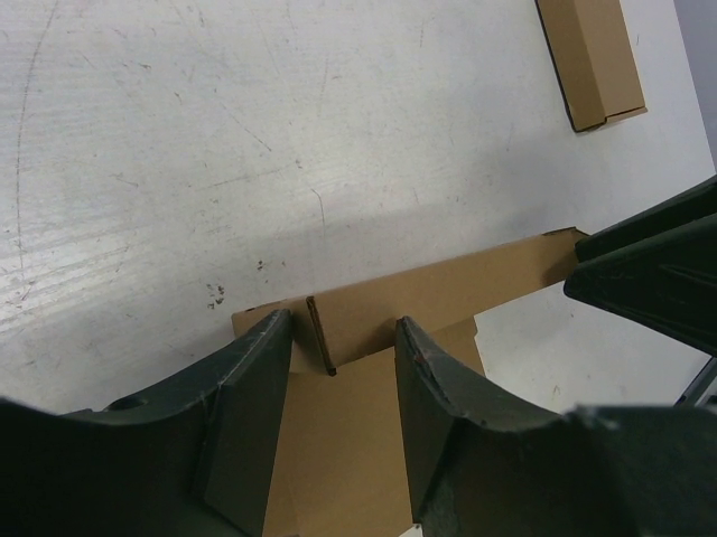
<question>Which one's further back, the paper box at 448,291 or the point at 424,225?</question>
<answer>For the paper box at 448,291 versus the point at 424,225, the deeper object is the point at 424,225.</answer>
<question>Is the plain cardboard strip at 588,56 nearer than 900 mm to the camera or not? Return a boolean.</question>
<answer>True</answer>
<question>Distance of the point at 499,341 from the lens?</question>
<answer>From the viewpoint of this photo, the point at 499,341 is 301 mm away.</answer>
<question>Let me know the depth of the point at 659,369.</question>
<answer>In this image, the depth of the point at 659,369 is roughly 423 mm.</answer>
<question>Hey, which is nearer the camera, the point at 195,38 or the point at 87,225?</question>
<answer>Between the point at 87,225 and the point at 195,38, the nearer to the camera turns out to be the point at 87,225.</answer>
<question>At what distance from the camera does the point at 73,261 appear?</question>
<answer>The point at 73,261 lies at roughly 172 mm from the camera.</answer>
